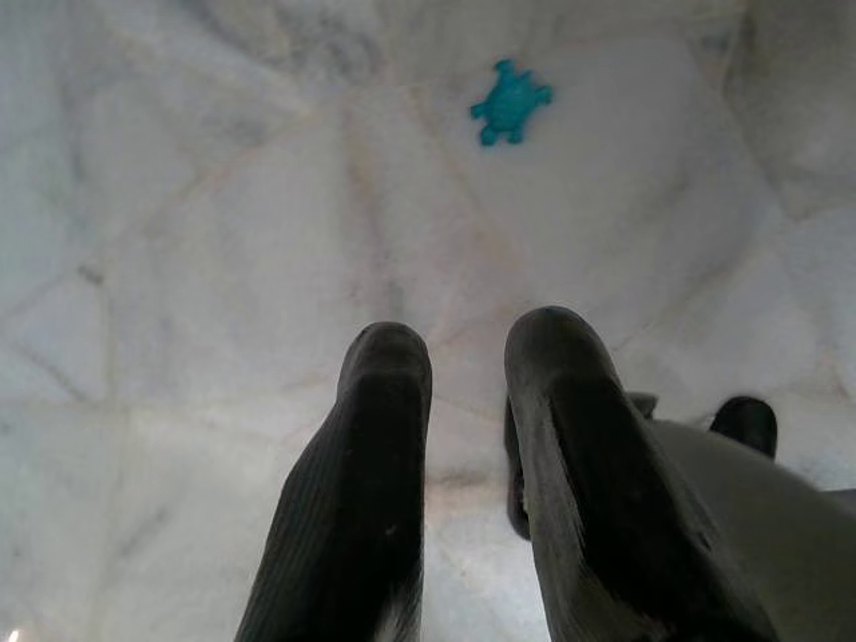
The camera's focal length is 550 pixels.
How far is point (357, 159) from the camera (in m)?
0.62
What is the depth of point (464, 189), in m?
0.61
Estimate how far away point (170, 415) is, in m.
0.67
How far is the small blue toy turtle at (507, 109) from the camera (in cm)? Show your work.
Actual size ≈ 9.1 cm
Endpoints: (487, 145), (530, 71)
Apparent size = √((530 − 487)² + (145 − 71)²) = 86 px
Distance from the camera = focal length × actual size / apparent size = 550 × 9.1 / 86 = 58.2 cm
